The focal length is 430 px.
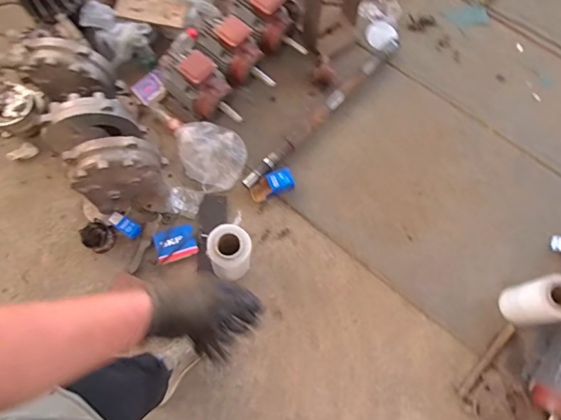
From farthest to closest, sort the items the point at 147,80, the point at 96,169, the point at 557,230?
the point at 147,80
the point at 557,230
the point at 96,169

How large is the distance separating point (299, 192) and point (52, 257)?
0.910m

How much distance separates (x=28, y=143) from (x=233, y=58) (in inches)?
32.62

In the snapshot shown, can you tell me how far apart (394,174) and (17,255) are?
4.600 ft

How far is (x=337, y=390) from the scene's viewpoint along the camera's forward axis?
4.600 ft

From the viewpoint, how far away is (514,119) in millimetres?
1749

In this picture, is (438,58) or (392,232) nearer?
(392,232)

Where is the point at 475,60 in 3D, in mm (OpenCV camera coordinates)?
(830, -635, 1817)

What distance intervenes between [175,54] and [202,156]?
1.352ft

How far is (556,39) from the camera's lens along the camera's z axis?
1.890 meters

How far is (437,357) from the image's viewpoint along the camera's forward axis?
4.711 ft

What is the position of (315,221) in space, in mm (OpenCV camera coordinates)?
(130, 44, 1584)

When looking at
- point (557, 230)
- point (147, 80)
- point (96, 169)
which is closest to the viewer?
point (96, 169)

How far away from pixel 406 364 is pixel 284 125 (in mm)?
979

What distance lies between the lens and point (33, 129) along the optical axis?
5.125ft

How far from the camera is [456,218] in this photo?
157.2cm

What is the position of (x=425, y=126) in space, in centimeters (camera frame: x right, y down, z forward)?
(56.9, -32.8, 167.9)

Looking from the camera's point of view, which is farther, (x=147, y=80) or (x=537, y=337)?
(x=147, y=80)

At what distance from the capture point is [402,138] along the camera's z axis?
1680mm

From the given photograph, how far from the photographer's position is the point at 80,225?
152.7 centimetres

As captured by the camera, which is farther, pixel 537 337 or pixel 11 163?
pixel 11 163

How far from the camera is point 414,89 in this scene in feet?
5.525

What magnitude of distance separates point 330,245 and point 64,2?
1469 millimetres
